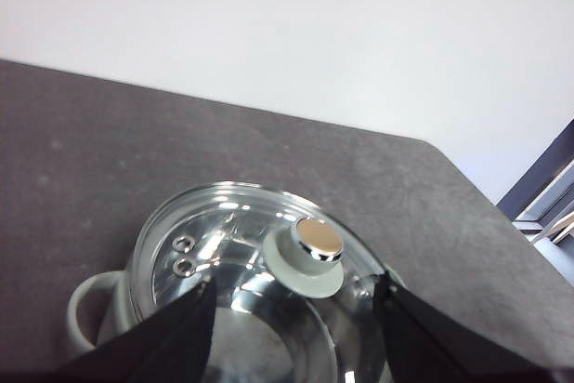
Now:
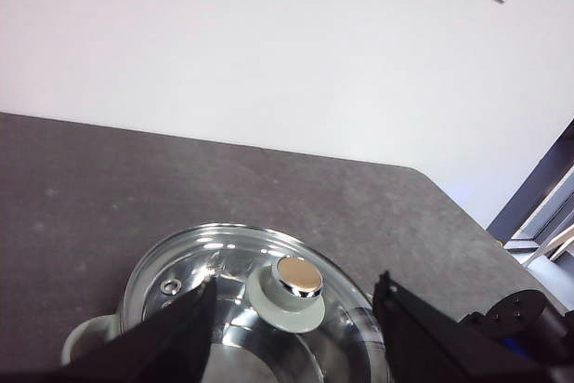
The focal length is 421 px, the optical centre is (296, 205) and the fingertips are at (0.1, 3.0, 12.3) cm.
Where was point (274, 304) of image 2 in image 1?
[291, 267]
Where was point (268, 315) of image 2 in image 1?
[285, 278]
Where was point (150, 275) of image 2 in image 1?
[161, 231]
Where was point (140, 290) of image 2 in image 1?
[151, 246]
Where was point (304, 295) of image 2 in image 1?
[323, 258]
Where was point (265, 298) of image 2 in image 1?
[281, 261]
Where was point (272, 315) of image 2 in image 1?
[288, 278]
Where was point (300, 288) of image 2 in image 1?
[320, 251]
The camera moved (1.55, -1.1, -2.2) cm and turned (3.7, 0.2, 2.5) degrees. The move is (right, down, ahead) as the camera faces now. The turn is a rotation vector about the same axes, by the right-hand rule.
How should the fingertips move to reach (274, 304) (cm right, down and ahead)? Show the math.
In image 1: (291, 267)
Lens distortion: small
Corrected for the turn = (291, 267) rotated by (-3.7, -0.2, -2.5) degrees = (293, 295)
Shift in x = 293 - 274 = 19 px
Pixels from centre = 293 - 296 = -3 px
Depth = (focal length · move right - pixels from centre · move ahead) / shift = (421 · 1.55 - (-3) · (-2.2)) / 19 = (652.55 - 6.6) / 19 = 645.95 / 19 = 34.0 cm
Right of the camera = (x - centre x) · depth / focal length = (274 - 296) · 34.0 / 421 = -1.8 cm
Down from the camera = (y - centre y) · depth / focal length = (304 - 205) · 34.0 / 421 = 8.0 cm
Offset = (right, down, depth) - fingertips = (-1.8, 8.0, 34.0) - (0.1, 3.0, 12.3) = (-1.9, 5.0, 21.7) cm
Between the fingers? no
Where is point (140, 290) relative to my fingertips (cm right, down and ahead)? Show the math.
In image 1: (151, 246)
Lens distortion: small, but the shift is too small to rely on once the turn is undone
Depth ≈ 33.8 cm
Right of the camera = (x - centre x) · depth / focal length = (140 - 296) · 33.8 / 421 = -12.5 cm
Down from the camera = (y - centre y) · depth / focal length = (290 - 205) · 33.8 / 421 = 6.8 cm
Offset = (right, down, depth) - fingertips = (-12.5, 6.8, 33.8) - (0.1, 3.0, 12.3) = (-12.6, 3.8, 21.5) cm
Between the fingers? no
